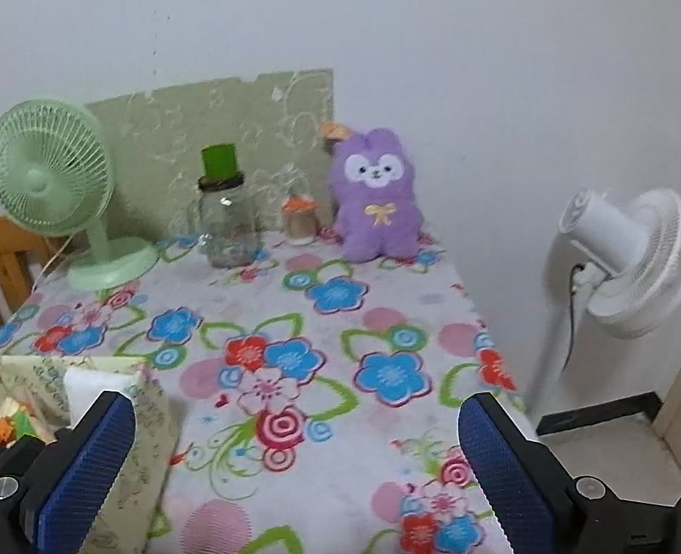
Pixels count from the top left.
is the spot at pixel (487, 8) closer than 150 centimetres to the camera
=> yes
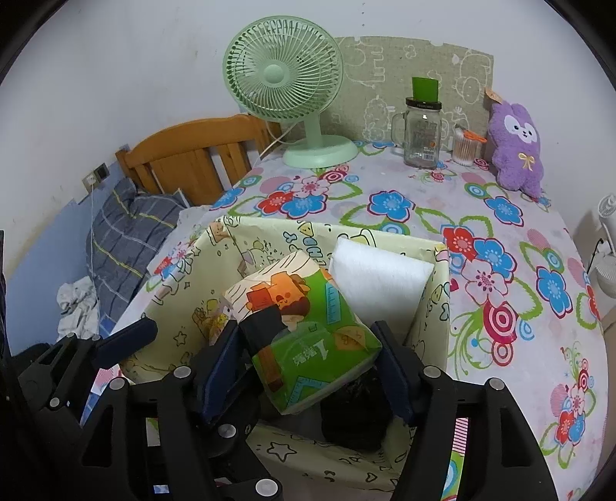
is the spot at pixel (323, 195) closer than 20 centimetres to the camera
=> no
